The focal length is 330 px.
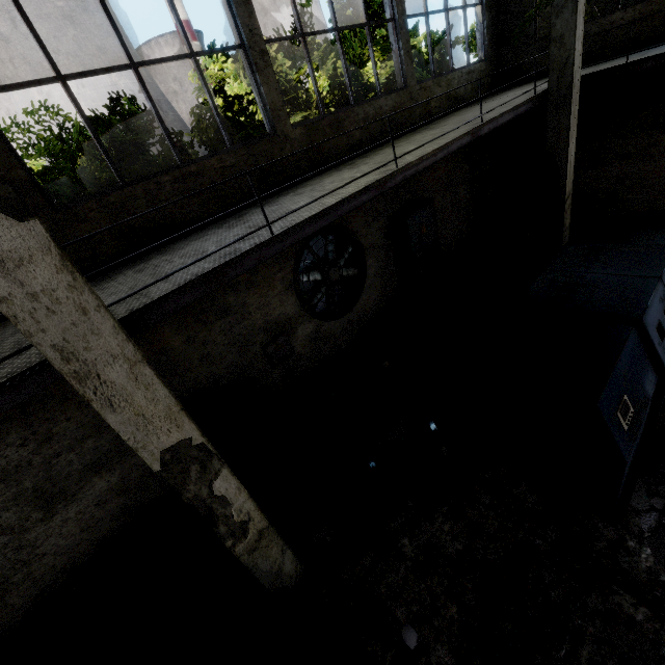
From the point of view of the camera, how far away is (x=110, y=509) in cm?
550

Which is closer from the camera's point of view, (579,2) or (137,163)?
(579,2)

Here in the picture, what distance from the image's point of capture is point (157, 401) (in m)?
2.70

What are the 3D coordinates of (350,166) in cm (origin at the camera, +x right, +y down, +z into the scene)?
(35, -321, 644)

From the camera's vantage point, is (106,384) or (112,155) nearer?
(106,384)

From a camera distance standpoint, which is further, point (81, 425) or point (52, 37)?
point (52, 37)

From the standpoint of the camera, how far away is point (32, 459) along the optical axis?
4.67 meters

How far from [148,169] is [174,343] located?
15349 millimetres

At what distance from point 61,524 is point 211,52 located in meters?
7.59

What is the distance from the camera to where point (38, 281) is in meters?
2.06

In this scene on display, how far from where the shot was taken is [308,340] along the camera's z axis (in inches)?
298

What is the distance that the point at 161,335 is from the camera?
5.45 m

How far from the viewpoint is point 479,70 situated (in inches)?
384

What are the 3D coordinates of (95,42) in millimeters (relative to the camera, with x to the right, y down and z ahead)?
(-37734, -46156, 52844)

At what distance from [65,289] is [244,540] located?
305 centimetres

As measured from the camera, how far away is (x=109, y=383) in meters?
2.44

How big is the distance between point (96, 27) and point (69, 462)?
77424 millimetres

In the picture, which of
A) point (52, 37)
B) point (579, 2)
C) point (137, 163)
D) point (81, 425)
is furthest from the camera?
point (52, 37)

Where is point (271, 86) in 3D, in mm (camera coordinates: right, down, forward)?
(-1058, -4278, 5789)

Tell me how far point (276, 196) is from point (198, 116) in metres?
9.30

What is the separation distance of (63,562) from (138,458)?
70.3 inches

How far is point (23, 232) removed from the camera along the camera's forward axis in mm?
1972

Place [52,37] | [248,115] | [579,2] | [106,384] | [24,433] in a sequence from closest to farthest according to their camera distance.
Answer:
[106,384], [24,433], [579,2], [248,115], [52,37]
